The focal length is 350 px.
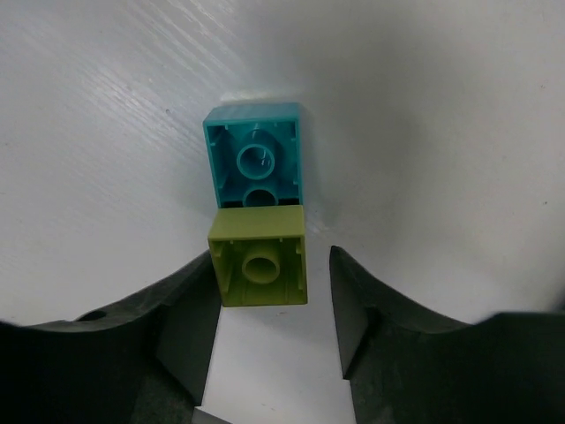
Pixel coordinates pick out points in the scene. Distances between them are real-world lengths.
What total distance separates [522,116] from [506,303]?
0.10 metres

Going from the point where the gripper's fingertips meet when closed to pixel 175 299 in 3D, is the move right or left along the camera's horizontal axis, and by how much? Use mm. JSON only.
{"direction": "left", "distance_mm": 23}

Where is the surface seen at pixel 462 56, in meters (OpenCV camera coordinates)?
(0.061, -0.054, 0.122)

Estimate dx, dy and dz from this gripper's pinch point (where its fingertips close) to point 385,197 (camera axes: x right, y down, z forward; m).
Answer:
(0.047, -0.024, 0.002)

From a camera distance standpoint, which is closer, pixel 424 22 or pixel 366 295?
pixel 366 295

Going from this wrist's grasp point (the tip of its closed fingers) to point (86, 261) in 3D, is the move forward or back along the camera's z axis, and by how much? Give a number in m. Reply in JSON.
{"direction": "forward", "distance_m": 0.022}

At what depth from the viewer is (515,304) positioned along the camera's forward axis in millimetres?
184

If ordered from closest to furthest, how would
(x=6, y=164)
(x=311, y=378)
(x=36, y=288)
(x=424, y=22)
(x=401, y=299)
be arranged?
(x=401, y=299)
(x=424, y=22)
(x=6, y=164)
(x=36, y=288)
(x=311, y=378)

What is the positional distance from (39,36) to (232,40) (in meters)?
0.07

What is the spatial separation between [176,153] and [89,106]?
0.04 metres

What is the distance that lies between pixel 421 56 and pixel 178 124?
94mm

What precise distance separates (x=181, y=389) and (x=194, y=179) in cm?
8.4

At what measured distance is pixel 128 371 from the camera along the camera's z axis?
6.1 centimetres

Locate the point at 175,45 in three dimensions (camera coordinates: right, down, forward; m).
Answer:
(-0.040, -0.058, 0.121)

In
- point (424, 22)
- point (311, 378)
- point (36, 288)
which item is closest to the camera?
point (424, 22)

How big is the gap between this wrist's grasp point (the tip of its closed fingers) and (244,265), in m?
0.03

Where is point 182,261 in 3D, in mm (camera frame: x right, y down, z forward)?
(-53, 25, 170)

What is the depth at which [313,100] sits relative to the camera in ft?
0.43

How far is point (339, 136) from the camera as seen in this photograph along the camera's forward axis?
13.7cm

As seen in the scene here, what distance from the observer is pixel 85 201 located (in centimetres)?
15.3

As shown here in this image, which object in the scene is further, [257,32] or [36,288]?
[36,288]

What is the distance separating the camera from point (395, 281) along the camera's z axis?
0.576 ft

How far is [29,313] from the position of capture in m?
0.19

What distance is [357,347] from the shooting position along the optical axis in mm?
81

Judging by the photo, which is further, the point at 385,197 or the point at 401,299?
the point at 385,197

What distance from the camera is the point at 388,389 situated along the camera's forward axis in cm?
6.2

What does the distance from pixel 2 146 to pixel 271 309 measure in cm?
14.2
